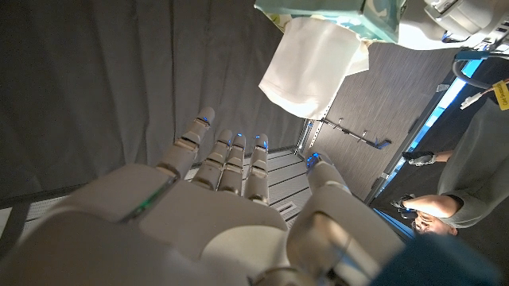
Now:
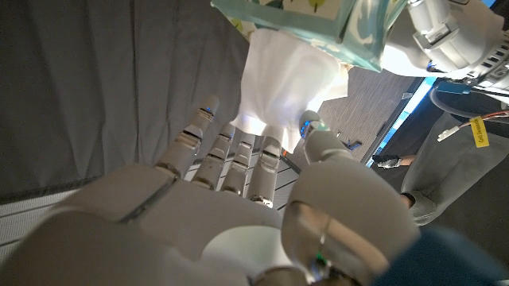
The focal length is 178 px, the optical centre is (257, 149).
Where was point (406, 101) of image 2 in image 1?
[441, 94]
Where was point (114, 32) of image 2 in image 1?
[158, 44]
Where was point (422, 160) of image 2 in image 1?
[463, 154]
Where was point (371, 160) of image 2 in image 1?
[401, 159]
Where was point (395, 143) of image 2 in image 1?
[430, 140]
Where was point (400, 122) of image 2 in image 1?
[435, 118]
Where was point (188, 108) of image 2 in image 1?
[216, 109]
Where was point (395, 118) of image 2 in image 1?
[429, 114]
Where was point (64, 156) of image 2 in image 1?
[117, 154]
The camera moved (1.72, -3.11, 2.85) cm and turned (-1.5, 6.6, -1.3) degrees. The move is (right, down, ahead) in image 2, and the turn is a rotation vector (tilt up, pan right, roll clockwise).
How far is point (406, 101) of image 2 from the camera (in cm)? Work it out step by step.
In image 1: (441, 94)
Lens distortion: small
Corrected for the turn = (441, 94) rotated by (1.5, -6.6, 1.3) degrees = (405, 98)
Shift in y = 98 − 101 = -3 px, too small to triangulate
Depth by eye ≈ 142.7 cm
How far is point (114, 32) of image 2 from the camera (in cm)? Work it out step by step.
In image 1: (158, 44)
Lens distortion: small, but non-square pixels can throw off triangulation
Depth by eye ≈ 44.1 cm
